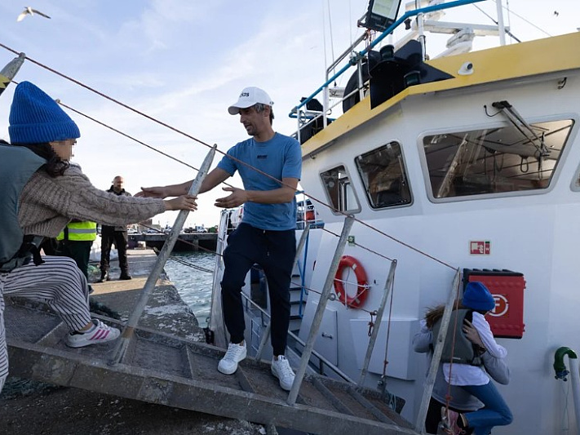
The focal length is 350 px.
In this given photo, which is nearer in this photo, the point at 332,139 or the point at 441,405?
the point at 441,405

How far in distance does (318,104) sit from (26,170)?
4764mm

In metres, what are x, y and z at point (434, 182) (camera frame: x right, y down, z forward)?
(1.37, -0.33, 3.40)

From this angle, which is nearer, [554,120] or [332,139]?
[554,120]

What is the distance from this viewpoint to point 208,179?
2.60 meters

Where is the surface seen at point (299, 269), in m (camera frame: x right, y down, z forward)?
(0.16, 0.84, 5.72)

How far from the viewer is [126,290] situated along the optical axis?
6602 millimetres

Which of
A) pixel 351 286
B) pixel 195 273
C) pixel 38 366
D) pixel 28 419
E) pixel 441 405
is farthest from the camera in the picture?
pixel 195 273

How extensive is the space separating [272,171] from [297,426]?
5.12 feet

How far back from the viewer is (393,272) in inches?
118

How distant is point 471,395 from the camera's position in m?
2.84

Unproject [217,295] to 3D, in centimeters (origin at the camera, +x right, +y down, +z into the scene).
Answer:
(-152, 162, 736)

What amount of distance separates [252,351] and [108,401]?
11.9 ft

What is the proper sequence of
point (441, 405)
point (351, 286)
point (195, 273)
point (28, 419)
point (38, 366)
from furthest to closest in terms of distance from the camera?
1. point (195, 273)
2. point (351, 286)
3. point (441, 405)
4. point (28, 419)
5. point (38, 366)

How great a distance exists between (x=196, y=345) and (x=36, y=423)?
100cm

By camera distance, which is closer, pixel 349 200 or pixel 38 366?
pixel 38 366

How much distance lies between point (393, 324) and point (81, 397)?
2.66 m

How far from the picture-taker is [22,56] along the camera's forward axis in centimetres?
168

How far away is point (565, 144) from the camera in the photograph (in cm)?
313

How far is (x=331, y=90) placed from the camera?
5.28m

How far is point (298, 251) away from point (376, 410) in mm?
1264

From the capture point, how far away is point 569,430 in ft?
10.1

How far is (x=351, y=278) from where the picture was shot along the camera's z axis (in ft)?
13.2
